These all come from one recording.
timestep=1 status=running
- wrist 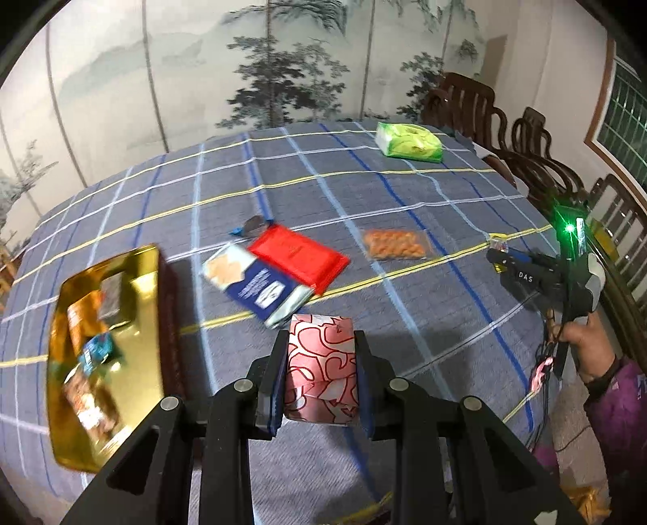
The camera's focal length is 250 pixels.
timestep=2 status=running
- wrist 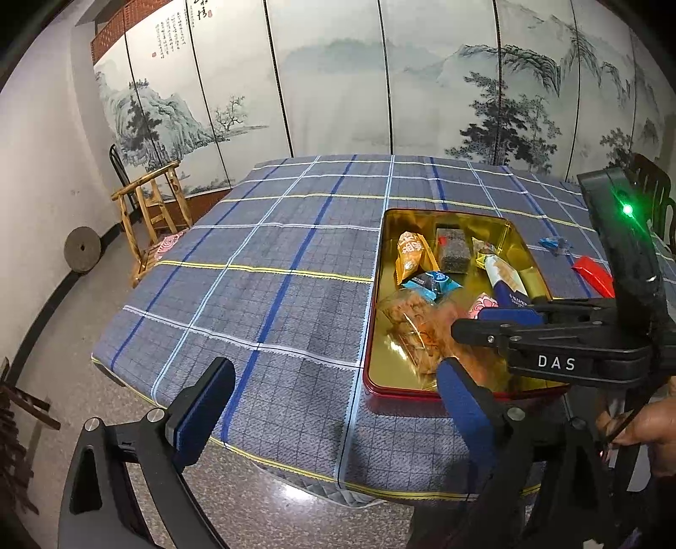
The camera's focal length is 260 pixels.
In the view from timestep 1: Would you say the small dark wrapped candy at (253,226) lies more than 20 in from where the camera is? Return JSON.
{"answer": false}
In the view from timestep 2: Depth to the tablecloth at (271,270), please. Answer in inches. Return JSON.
{"answer_in": 13.0}
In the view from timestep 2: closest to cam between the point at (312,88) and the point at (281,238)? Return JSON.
{"answer": "point at (281,238)"}
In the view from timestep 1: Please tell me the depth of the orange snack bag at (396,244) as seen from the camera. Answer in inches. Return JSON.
{"answer_in": 11.5}
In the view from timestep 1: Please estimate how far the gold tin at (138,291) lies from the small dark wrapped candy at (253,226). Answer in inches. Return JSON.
{"answer_in": 6.8}
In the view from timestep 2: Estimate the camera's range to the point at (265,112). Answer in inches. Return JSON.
{"answer_in": 41.2}
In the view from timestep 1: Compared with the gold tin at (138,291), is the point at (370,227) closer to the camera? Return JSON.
{"answer": false}
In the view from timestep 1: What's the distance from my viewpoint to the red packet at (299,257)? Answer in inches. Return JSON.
{"answer_in": 10.9}
